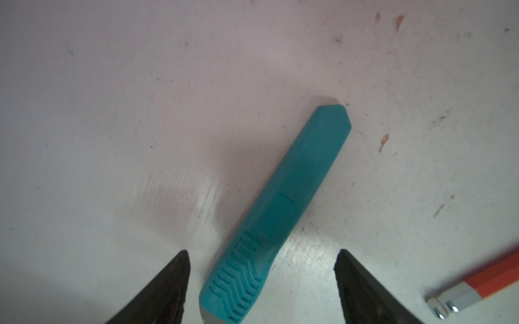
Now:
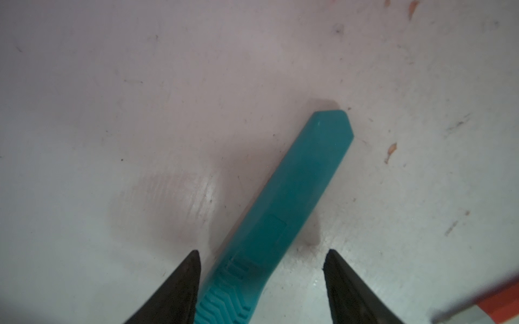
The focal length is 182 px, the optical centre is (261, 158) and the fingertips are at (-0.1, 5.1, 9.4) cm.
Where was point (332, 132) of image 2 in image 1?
[332, 125]
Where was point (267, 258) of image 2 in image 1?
[277, 233]
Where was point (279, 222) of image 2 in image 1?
[288, 201]
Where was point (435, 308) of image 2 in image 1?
[427, 285]
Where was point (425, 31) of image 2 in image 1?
[409, 41]
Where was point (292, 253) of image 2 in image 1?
[298, 232]
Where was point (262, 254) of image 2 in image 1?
[273, 229]
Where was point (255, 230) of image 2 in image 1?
[266, 208]
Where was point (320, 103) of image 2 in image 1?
[323, 99]
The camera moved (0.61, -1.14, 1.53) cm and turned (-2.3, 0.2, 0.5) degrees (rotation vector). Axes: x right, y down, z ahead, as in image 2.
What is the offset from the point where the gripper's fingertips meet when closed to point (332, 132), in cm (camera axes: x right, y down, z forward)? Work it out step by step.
In image 1: (332, 125)
Lens distortion: small
Without the rotation = (332, 125) rotated by (2.3, -0.2, -0.5) degrees = (332, 117)
Parallax in y = 117 − 132 = -15 px
Pixels from centre = 117 − 158 = -41 px
Depth = (focal length × move down − pixels from centre × move ahead) ÷ parallax = (182 × (-1.14) − (-41) × 1.53) ÷ (-15) = (-207.48 − (-62.73)) ÷ (-15) = -144.75 ÷ (-15) = 9.7 cm
Right of the camera = (x − centre x) × depth ÷ focal length = (332 − 261) × 9.7 ÷ 182 = 3.8 cm
Down from the camera = (y − centre y) × depth ÷ focal length = (132 − 158) × 9.7 ÷ 182 = -1.4 cm
From the fingertips = (right, down, depth) − fingertips = (3.8, -1.4, 9.7) − (-0.1, 5.1, 9.4) = (3.9, -6.5, 0.3) cm
Is that point where the fingertips would close? no
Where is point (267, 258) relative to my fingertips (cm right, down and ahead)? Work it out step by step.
In image 1: (277, 233)
Lens distortion: small
Without the rotation = (277, 233) rotated by (2.3, -0.2, -0.5) degrees = (277, 224)
Parallax in y = 224 − 258 = -34 px
Pixels from centre = 224 − 158 = 66 px
Depth = (focal length × move down − pixels from centre × move ahead) ÷ parallax = (182 × (-1.14) − 66 × 1.53) ÷ (-34) = (-207.48 − 100.98) ÷ (-34) = -308.46 ÷ (-34) = 9.1 cm
Right of the camera ≈ 0.3 cm
Down from the camera ≈ 4.6 cm
From the fingertips = (right, down, depth) − fingertips = (0.3, 4.6, 9.1) − (-0.1, 5.1, 9.4) = (0.4, -0.5, -0.3) cm
Is that point where the fingertips would close? yes
